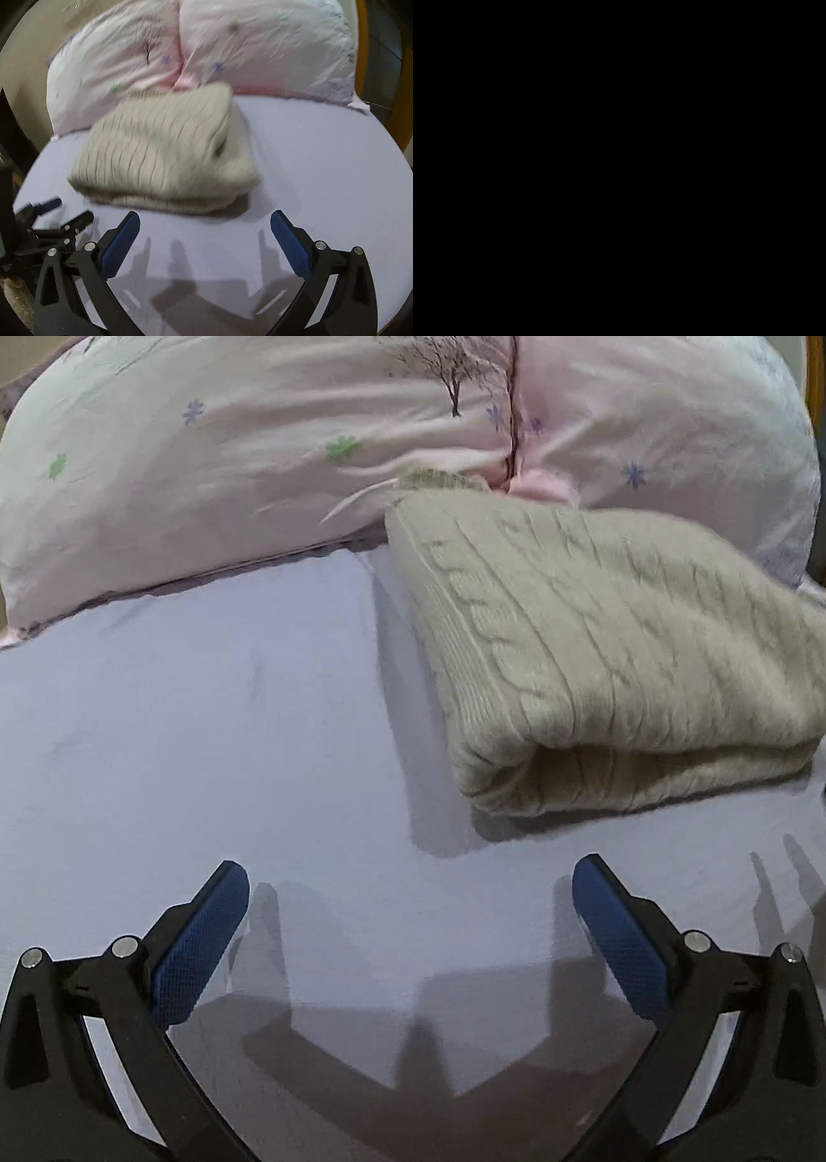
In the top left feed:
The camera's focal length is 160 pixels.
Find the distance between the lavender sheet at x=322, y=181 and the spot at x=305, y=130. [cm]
9.8 cm
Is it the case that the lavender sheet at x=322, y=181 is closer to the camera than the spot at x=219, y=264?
no
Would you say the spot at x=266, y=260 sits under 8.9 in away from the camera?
yes
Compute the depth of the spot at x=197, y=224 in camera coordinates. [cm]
14.5 cm
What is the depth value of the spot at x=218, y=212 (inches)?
5.9 in
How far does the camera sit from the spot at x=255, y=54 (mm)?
225 mm
